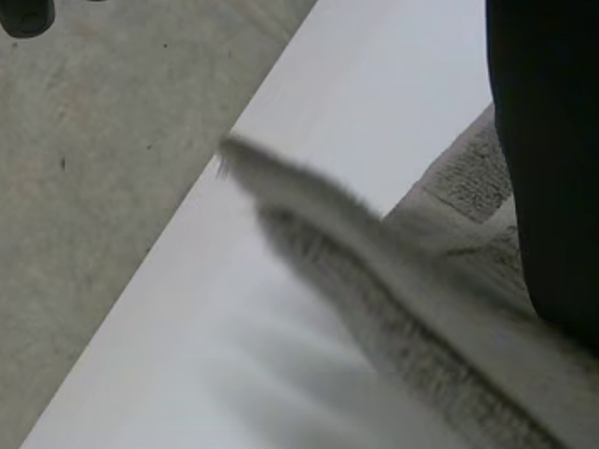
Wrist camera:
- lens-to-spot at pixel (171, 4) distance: 559 millimetres
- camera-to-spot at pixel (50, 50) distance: 514 millimetres
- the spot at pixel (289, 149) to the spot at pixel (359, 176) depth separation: 101 millimetres
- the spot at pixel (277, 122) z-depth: 507 millimetres
